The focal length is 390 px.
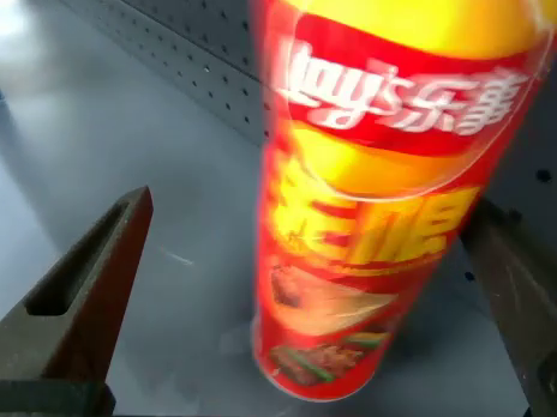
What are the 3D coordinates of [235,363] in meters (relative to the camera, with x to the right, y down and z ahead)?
(-0.022, 0.079, 0.198)

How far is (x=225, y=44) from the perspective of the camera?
11.46 inches

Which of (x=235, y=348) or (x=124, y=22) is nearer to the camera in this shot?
(x=235, y=348)

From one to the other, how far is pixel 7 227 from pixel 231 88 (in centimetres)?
18.7

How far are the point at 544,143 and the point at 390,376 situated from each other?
13.2 cm

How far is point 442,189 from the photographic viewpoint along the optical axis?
0.081 meters

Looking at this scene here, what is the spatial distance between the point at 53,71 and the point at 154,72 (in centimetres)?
11.2

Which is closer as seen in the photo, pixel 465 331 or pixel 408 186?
pixel 408 186

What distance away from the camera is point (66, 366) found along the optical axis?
7.1 cm

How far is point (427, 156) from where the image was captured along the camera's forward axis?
0.245ft

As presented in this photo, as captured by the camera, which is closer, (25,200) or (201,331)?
(201,331)

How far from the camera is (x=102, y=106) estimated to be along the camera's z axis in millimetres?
375

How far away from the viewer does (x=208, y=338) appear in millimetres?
206

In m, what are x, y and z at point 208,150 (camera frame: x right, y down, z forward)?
(-0.058, -0.048, 0.324)

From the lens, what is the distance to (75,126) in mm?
348

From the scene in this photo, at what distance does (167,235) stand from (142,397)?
0.333 feet

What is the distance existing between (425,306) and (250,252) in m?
0.109

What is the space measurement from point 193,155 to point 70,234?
0.366 ft

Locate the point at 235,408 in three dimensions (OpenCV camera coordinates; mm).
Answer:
(-20, 95, 185)

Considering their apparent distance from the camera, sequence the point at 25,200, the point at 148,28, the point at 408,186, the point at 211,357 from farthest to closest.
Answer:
the point at 148,28 → the point at 25,200 → the point at 211,357 → the point at 408,186

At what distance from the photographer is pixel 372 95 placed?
0.222 feet

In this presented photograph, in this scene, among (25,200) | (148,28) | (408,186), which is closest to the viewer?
(408,186)

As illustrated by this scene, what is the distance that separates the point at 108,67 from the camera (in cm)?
43.1
